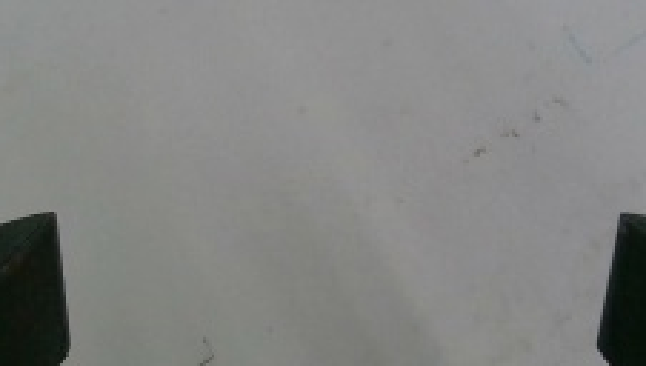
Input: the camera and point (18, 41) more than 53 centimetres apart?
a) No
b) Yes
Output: a
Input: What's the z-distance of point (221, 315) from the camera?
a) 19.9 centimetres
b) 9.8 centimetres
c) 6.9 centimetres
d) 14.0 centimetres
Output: a
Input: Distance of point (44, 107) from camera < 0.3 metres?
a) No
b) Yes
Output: b
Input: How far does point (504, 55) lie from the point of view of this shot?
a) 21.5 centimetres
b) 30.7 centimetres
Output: a
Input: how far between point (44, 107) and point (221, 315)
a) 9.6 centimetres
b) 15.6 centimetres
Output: a
